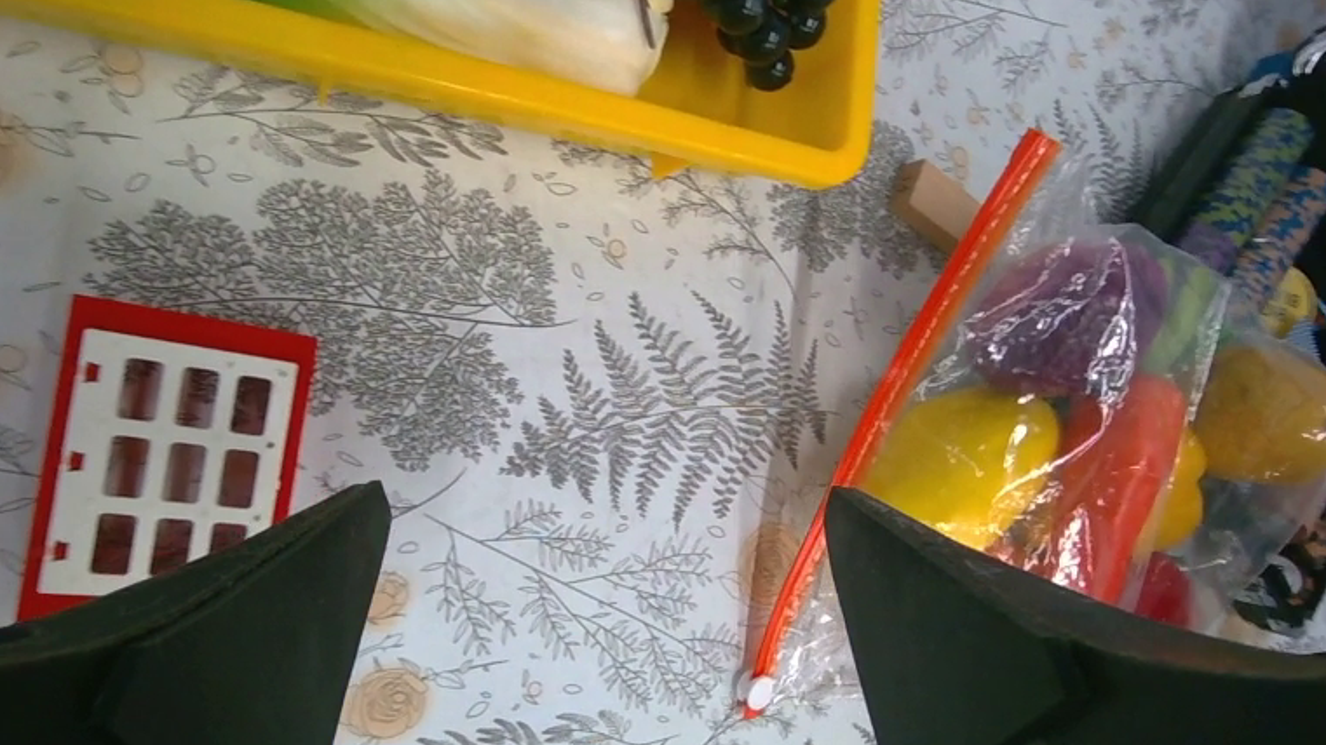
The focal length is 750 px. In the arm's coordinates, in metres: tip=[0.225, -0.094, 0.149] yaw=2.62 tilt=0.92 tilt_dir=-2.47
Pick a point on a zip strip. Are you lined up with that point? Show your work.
Zip strip: at (1037, 150)
Going straight down, the gripper lands at: (440, 444)
Gap right in the image ~ 0.195 m
Gap up in the image ~ 0.108 m
Image right, in the arm's axes = (cos(yaw), sin(yaw)) = (cos(2.62), sin(2.62)) = (-0.867, 0.498)
Image up, in the arm's axes = (-sin(yaw), cos(yaw)) = (-0.498, -0.867)
Move = gap right * image right + gap up * image up = 0.195 * (-0.867, 0.498) + 0.108 * (-0.498, -0.867) = (-0.223, 0.003) m
Target = tip + move = (0.225, -0.094) + (-0.223, 0.003) = (0.002, -0.091) m
Distance to move = sqrt((-0.223)**2 + 0.003**2) = 0.223 m
Lined up (within 0.02 m)? 0.223 >= 0.02, so no
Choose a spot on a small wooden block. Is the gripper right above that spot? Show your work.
Small wooden block: at (934, 206)
Going straight down, the gripper lands at: (440, 444)
Gap right in the image ~ 0.233 m
Gap up in the image ~ 0.107 m
Image right, in the arm's axes = (cos(yaw), sin(yaw)) = (cos(2.62), sin(2.62)) = (-0.867, 0.498)
Image up, in the arm's axes = (-sin(yaw), cos(yaw)) = (-0.498, -0.867)
Move = gap right * image right + gap up * image up = 0.233 * (-0.867, 0.498) + 0.107 * (-0.498, -0.867) = (-0.255, 0.023) m
Target = tip + move = (0.225, -0.094) + (-0.255, 0.023) = (-0.030, -0.071) m
Distance to move = sqrt((-0.255)**2 + 0.023**2) = 0.256 m
Lined up (within 0.02 m)? 0.256 >= 0.02, so no
